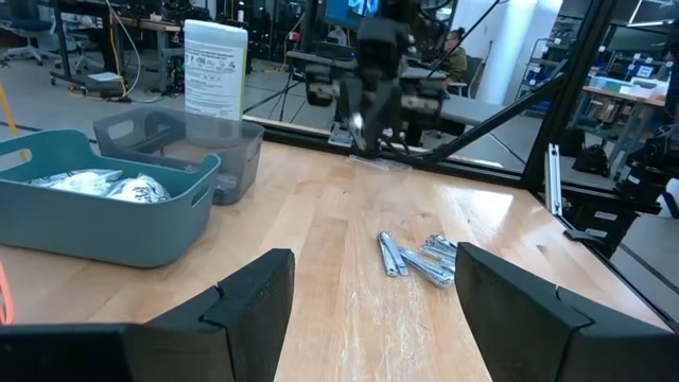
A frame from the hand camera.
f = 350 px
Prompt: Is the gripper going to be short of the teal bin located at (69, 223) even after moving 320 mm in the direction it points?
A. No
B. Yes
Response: A

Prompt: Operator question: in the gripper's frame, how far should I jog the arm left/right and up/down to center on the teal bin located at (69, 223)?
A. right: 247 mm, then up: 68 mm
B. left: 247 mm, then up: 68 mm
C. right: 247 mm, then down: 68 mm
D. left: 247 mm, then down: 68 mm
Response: D

